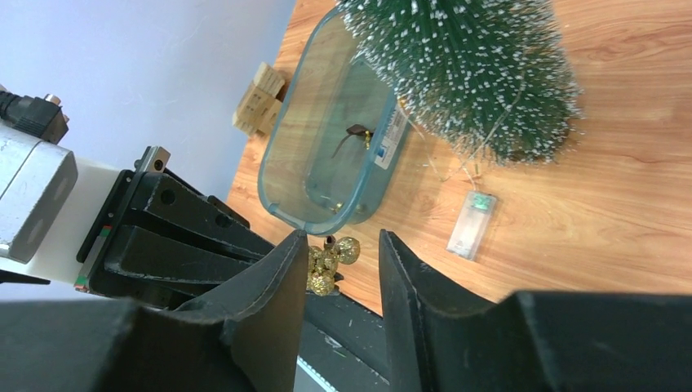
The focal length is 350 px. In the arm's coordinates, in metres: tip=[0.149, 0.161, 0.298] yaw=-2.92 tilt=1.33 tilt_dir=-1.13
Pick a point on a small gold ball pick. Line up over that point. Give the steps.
Small gold ball pick: at (347, 245)
Spot straight below the gripper: (533, 288)
Gap right in the picture ~ -0.011 m
Gap up in the picture ~ 0.001 m
Picture right, in the arm's axes = (cos(yaw), sin(yaw)) = (cos(-2.92), sin(-2.92)) = (-0.976, -0.220)
Picture up, in the arm's axes = (-sin(yaw), cos(yaw)) = (0.220, -0.976)
Move = gap right * picture right + gap up * picture up = -0.011 * (-0.976, -0.220) + 0.001 * (0.220, -0.976) = (0.011, 0.001) m
Goal = tip + move = (0.149, 0.161) + (0.011, 0.001) = (0.160, 0.162) m
Distance to move = sqrt(0.011**2 + 0.001**2) = 0.011 m
Lined up before the move (within 0.02 m)? 0.011 < 0.02, so yes
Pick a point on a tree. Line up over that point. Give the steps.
Tree: at (467, 55)
Spot straight below the gripper: (533, 288)
Gap right in the picture ~ 0.057 m (as if seen from straight overhead; perspective puts the point's pixel left of the landing spot)
Gap up in the picture ~ 0.088 m
Picture right, in the arm's axes = (cos(yaw), sin(yaw)) = (cos(-2.92), sin(-2.92)) = (-0.976, -0.220)
Picture up, in the arm's axes = (-sin(yaw), cos(yaw)) = (0.220, -0.976)
Move = gap right * picture right + gap up * picture up = 0.057 * (-0.976, -0.220) + 0.088 * (0.220, -0.976) = (-0.036, -0.098) m
Goal = tip + move = (0.149, 0.161) + (-0.036, -0.098) = (0.113, 0.063) m
Distance to move = sqrt((-0.036)**2 + (-0.098)**2) = 0.104 m
Lined up before the move (within 0.02 m)? 0.104 >= 0.02, so no
